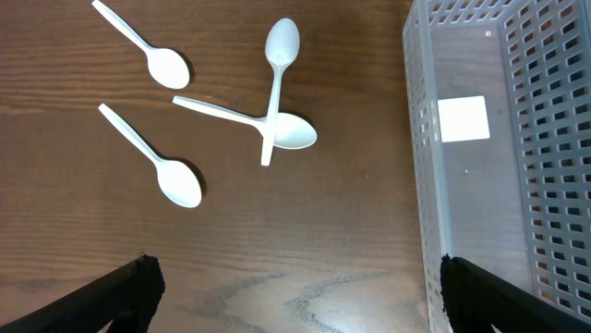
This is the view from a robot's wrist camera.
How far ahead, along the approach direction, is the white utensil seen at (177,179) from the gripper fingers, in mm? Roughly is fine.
roughly 209 millimetres

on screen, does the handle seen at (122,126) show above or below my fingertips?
above

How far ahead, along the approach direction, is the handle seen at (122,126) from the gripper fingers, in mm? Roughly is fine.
roughly 251 millimetres

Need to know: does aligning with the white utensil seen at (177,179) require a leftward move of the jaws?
yes

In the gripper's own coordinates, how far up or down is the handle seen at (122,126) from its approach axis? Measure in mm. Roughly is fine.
35 millimetres down

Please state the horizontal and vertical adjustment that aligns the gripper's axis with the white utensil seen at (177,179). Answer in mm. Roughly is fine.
128 millimetres left and 81 millimetres down

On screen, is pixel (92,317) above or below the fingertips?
below

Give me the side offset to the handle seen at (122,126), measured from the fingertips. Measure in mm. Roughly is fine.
198 millimetres left

